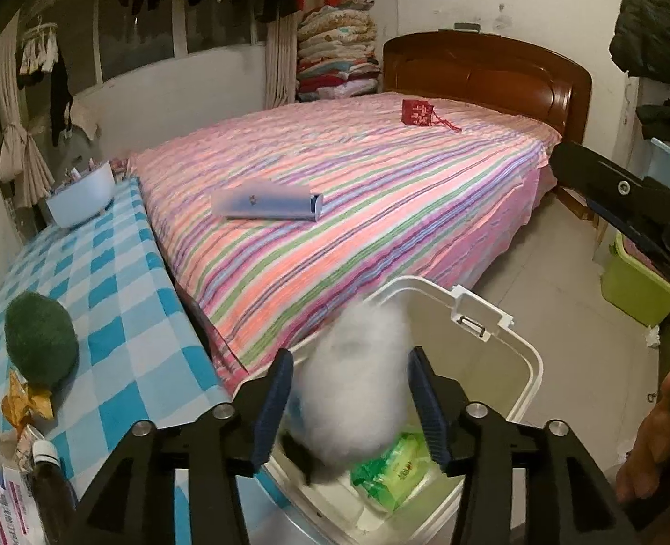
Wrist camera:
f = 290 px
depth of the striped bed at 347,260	34 cm.
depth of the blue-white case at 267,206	37 cm.
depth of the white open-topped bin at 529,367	19 cm.
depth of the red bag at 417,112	88 cm.
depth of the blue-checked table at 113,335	25 cm.
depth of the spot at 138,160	98 cm.
